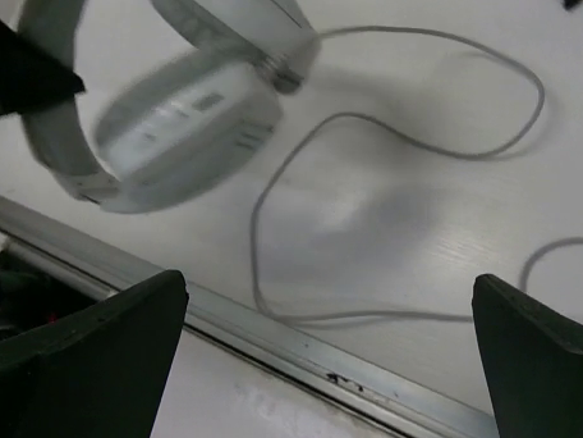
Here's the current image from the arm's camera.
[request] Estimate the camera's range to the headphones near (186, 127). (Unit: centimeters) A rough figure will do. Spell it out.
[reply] Twenty-six centimetres
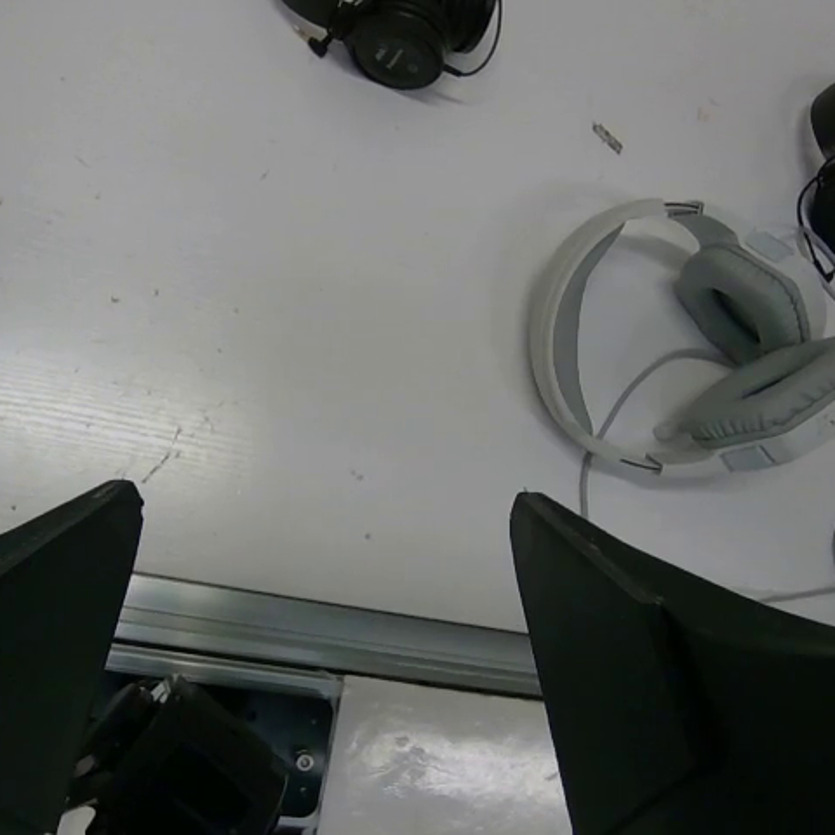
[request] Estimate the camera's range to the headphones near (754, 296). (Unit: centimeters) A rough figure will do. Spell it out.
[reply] Forty-five centimetres
